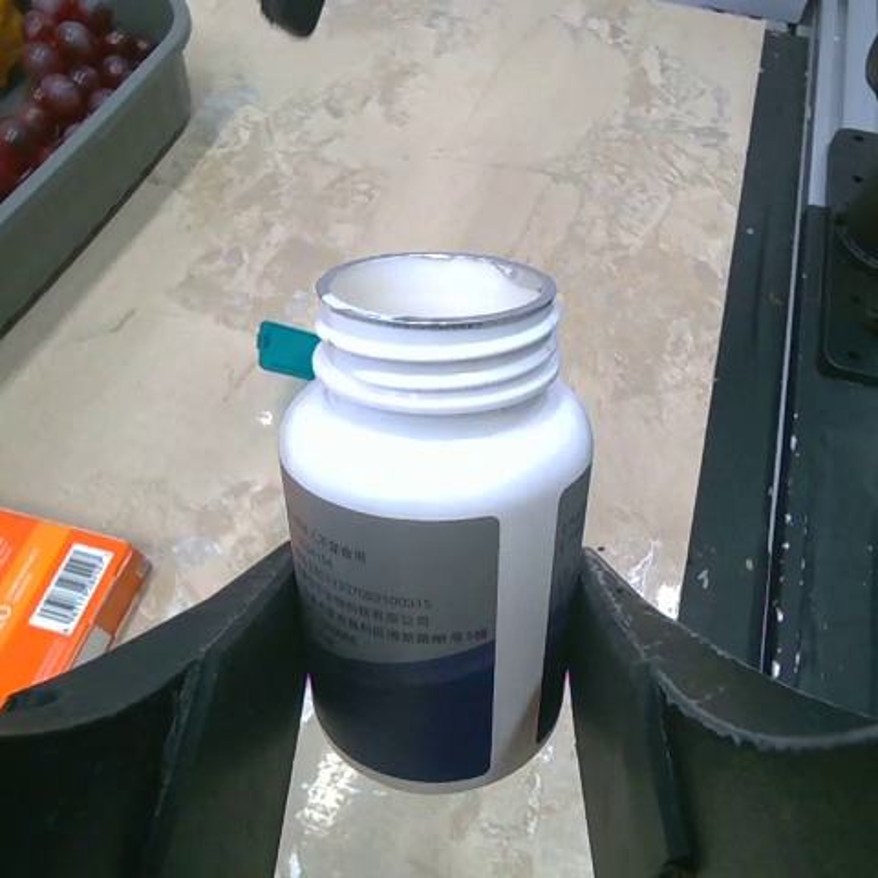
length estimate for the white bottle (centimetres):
8.9
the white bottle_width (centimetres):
4.5
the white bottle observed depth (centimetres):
9.9
